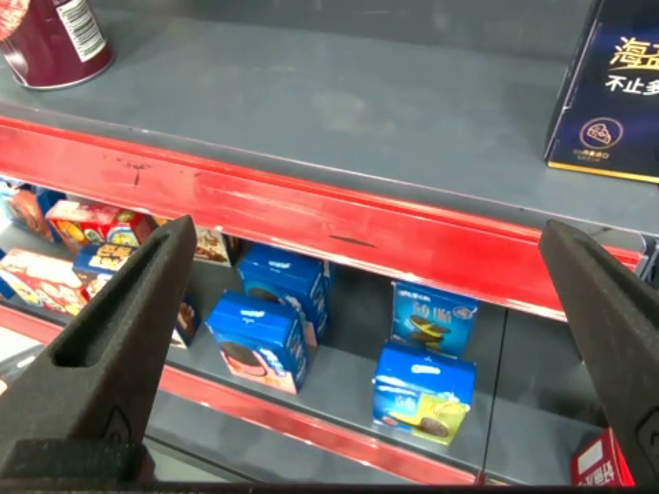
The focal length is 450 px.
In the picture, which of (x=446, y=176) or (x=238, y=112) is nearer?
(x=446, y=176)

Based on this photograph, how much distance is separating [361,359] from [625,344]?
525 mm

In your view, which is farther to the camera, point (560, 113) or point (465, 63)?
point (465, 63)

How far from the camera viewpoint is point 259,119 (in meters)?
0.264

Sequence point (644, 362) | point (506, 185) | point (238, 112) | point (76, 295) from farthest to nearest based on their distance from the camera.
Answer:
point (76, 295), point (238, 112), point (506, 185), point (644, 362)

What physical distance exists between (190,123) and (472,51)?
0.188m

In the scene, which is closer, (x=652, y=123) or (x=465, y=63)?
(x=652, y=123)

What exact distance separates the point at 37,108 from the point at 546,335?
0.598m

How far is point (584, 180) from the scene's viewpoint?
0.697 ft

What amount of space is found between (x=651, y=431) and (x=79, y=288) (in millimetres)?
646

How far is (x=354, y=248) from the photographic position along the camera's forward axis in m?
0.238

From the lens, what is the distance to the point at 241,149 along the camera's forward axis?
9.70 inches

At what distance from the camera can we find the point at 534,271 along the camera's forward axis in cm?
20.8

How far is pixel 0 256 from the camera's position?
68.2 cm

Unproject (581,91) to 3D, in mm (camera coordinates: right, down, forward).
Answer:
(108, -67, 190)

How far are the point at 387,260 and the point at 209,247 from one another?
50.2 centimetres

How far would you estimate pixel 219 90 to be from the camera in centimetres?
28.7

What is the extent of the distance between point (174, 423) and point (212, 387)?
0.270 m

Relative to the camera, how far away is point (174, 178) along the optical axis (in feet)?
0.847

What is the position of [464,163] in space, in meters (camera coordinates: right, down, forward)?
(0.069, -0.043, 0.227)

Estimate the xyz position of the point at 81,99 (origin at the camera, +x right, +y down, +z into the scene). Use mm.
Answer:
(-159, -95, 291)

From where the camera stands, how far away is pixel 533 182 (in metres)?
0.215

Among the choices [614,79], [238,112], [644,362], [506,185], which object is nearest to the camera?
[644,362]
